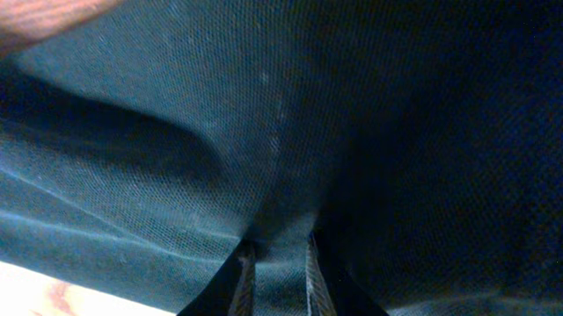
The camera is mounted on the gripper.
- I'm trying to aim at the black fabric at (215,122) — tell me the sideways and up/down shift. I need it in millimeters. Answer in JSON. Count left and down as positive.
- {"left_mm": 20, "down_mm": -43}
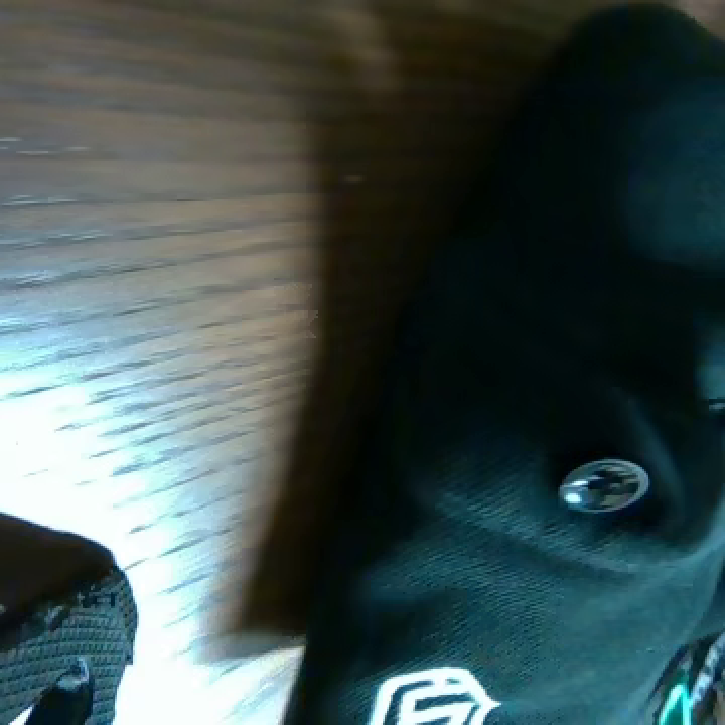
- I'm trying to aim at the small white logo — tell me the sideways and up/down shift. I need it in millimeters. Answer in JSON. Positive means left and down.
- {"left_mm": -1, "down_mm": 31}
